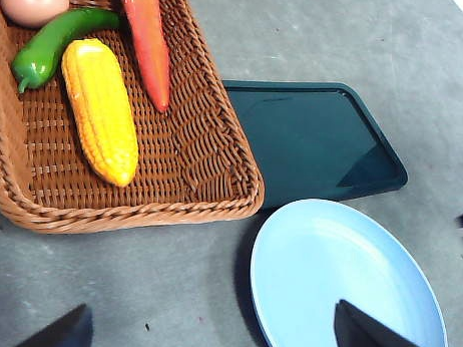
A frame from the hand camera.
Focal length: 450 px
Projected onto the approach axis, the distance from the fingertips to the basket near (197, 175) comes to 276 mm.
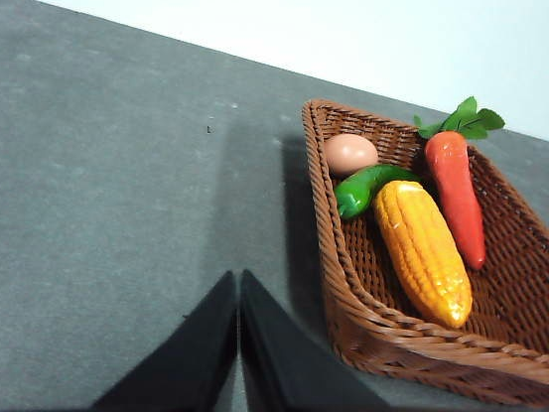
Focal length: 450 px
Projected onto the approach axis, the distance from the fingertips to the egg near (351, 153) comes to 301 mm.
